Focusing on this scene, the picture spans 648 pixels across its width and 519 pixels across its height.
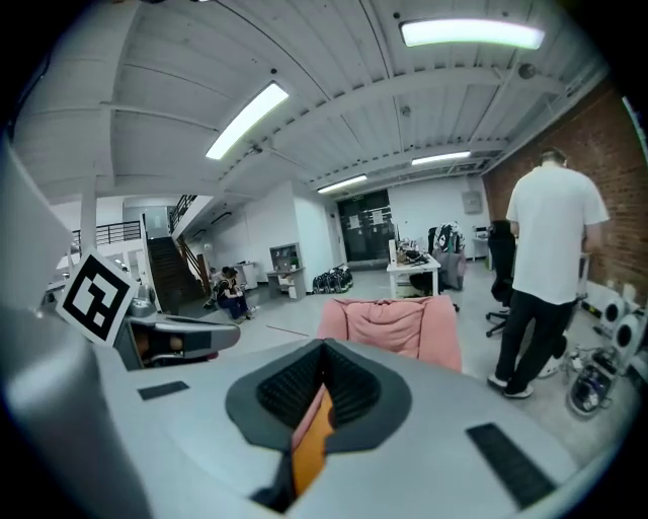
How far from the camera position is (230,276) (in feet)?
8.865

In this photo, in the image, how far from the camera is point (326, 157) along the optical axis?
268.6cm

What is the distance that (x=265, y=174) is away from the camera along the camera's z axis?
2.834 meters

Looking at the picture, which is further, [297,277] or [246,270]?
[246,270]

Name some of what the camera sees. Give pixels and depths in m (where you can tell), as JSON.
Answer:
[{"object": "white shirt", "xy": [552, 244]}, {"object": "armchair", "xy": [395, 319], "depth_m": 0.637}]

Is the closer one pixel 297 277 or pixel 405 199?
pixel 297 277

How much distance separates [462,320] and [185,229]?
280.40 inches

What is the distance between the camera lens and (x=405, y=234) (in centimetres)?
435.9

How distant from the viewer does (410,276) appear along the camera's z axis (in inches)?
80.81

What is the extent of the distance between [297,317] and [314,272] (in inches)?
55.93

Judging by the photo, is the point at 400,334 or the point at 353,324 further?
the point at 353,324

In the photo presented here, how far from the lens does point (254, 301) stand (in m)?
3.236

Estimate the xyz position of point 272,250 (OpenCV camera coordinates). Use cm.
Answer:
(-132.4, -29.5, 371.0)

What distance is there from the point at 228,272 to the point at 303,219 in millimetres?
2005

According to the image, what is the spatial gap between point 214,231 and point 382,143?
6.096 meters

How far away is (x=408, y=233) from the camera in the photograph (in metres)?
4.301

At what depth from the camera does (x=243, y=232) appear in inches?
166.76

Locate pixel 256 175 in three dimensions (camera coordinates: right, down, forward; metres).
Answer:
(-1.432, -1.802, 2.771)
